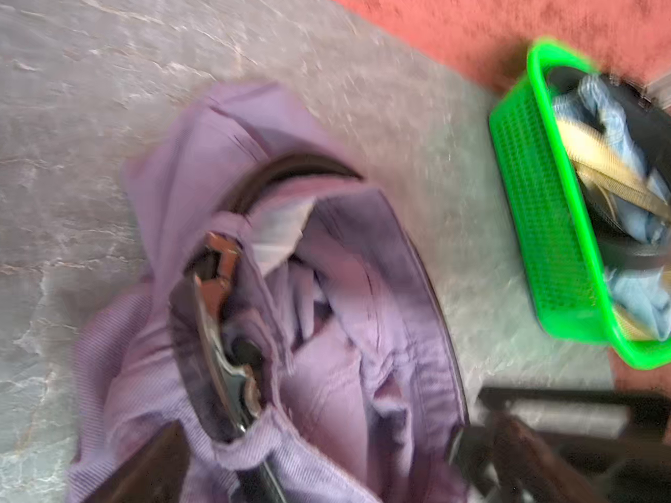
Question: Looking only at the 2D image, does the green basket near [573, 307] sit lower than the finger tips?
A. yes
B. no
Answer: B

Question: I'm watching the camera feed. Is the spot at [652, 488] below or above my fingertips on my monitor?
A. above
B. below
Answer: B

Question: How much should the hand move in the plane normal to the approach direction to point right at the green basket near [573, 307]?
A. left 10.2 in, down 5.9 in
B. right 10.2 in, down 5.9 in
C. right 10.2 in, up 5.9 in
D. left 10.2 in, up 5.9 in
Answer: B

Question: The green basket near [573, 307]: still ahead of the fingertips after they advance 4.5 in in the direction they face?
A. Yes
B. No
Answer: A

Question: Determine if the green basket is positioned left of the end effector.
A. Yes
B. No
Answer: B

